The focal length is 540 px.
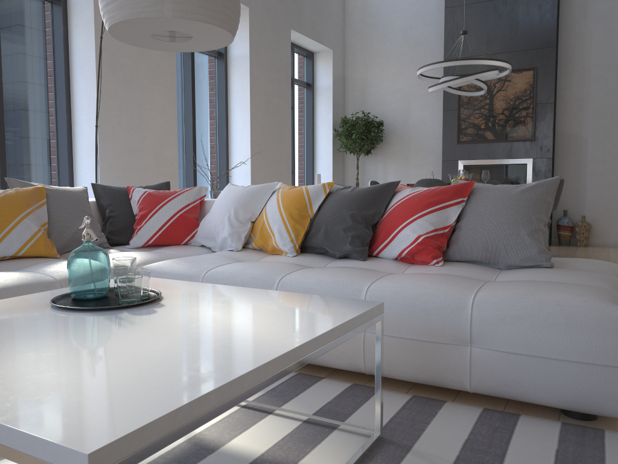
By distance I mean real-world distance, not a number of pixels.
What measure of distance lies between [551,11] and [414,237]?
6.05 metres

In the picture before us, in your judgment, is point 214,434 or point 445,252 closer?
point 214,434

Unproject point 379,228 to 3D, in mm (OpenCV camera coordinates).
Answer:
(368, -17, 2777)

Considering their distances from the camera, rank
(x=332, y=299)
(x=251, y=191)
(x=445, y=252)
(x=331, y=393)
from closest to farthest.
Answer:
(x=332, y=299), (x=331, y=393), (x=445, y=252), (x=251, y=191)

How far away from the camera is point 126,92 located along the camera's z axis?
194 inches

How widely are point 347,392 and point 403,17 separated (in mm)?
7612

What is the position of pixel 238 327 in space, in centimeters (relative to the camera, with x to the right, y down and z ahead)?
(-18, 24, 136)

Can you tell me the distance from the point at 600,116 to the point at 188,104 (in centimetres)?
541

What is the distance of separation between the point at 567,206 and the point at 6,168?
683cm

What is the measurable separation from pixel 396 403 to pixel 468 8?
7.09 metres

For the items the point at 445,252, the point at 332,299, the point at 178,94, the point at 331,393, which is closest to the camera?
the point at 332,299

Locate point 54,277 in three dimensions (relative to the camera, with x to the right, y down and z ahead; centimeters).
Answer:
(-113, 20, 236)

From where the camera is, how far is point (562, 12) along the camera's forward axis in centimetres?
734

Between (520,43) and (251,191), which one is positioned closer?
(251,191)

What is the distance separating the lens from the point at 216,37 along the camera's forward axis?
2371 mm

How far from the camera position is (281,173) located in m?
7.33

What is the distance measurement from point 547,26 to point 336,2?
10.6ft

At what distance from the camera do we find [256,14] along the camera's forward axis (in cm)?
669

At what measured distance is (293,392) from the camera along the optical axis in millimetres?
2067

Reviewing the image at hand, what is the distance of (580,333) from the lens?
5.69 feet

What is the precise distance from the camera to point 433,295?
199 cm

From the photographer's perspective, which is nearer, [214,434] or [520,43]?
[214,434]

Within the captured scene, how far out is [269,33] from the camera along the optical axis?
22.8ft
